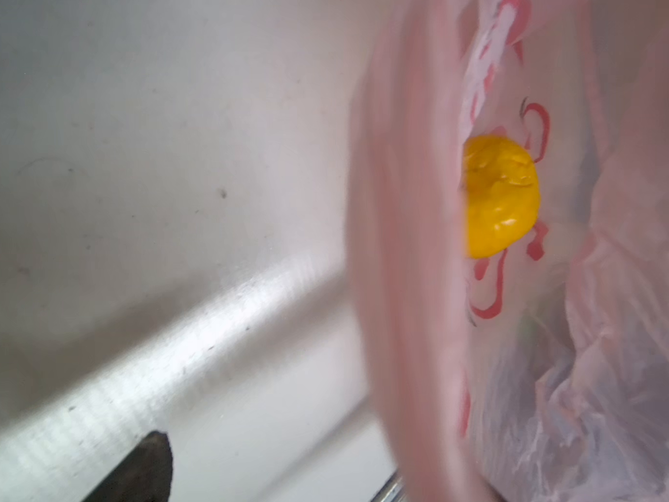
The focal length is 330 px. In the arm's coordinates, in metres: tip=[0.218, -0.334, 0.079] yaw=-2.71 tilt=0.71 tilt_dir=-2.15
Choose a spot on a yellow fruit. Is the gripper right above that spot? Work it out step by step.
Yellow fruit: pixel (497, 196)
Going straight down, the gripper lands at: (207, 373)
Gap right in the image ≈ 0.145 m
Gap up in the image ≈ 0.076 m
Image right, in the arm's axes = (cos(yaw), sin(yaw)) = (cos(-2.71), sin(-2.71)) = (-0.908, -0.418)
Image up, in the arm's axes = (-sin(yaw), cos(yaw)) = (0.418, -0.908)
Move = gap right × image right + gap up × image up = 0.145 × (-0.908, -0.418) + 0.076 × (0.418, -0.908) = (-0.100, -0.130) m
New position = tip + move = (0.218, -0.334) + (-0.100, -0.130) = (0.118, -0.464) m
Distance to move = √((-0.100)² + (-0.130)²) = 0.164 m
Lined up (within 0.02 m)? 0.164 ≥ 0.02, so no
